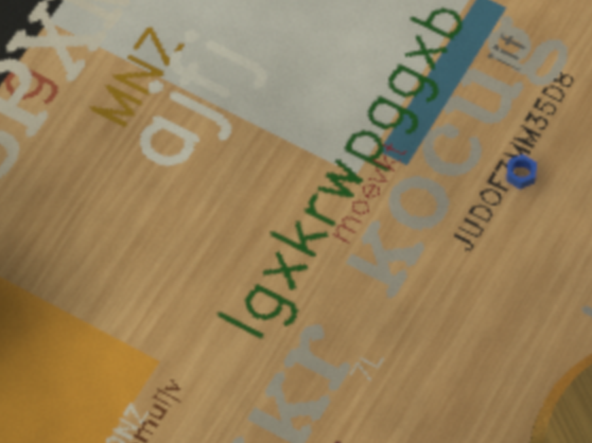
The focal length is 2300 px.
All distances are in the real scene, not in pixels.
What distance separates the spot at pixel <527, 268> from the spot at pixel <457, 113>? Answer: Roughly 6.2 centimeters
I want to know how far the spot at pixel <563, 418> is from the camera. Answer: Roughly 68.8 centimeters
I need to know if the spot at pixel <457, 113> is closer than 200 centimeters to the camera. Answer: Yep
